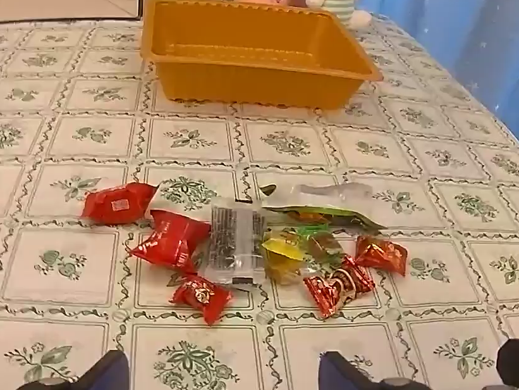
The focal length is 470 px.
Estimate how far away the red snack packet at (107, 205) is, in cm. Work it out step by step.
Real size ≈ 5.5 cm
Edges: (83, 210), (150, 199)
Apparent size = √((150 − 83)² + (210 − 199)²) = 68 px
Distance = focal length × real size ÷ apparent size = 470 × 5.5 ÷ 68 = 38.0 cm
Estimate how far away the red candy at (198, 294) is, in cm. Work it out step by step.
Real size ≈ 3.3 cm
Edges: (181, 284), (222, 310)
Apparent size = √((222 − 181)² + (310 − 284)²) = 49 px
Distance = focal length × real size ÷ apparent size = 470 × 3.3 ÷ 49 = 31.7 cm
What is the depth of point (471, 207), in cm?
45.3
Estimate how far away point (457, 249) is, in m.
0.405
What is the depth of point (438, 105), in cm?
60.9
